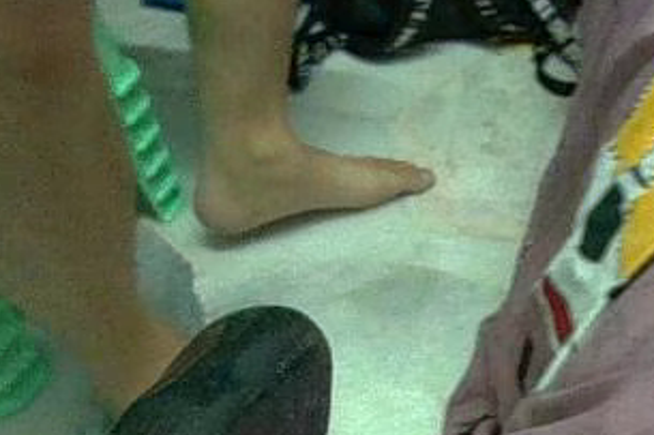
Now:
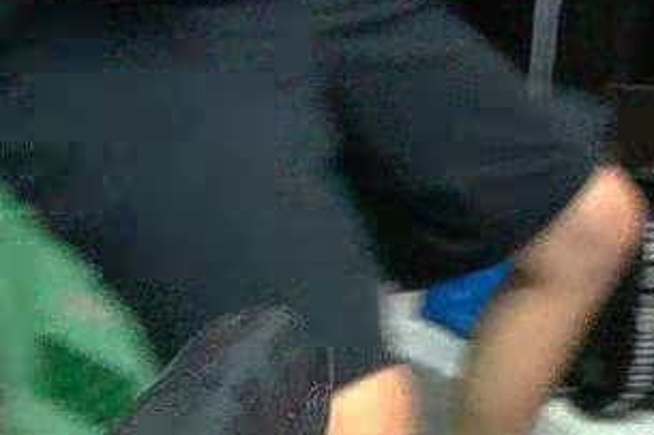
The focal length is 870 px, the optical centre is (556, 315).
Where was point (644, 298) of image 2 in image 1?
out of view
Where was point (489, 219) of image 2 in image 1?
out of view
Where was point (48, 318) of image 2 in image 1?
out of view
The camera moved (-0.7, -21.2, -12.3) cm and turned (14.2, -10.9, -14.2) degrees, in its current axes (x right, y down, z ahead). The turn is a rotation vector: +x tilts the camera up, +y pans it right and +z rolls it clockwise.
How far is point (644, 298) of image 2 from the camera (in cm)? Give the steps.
Same point in image 1: out of view, so can't triangulate
Depth by eye ≈ 119.4 cm
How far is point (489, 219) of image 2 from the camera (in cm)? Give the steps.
Same point in image 1: out of view, so can't triangulate
Depth by eye ≈ 79.7 cm
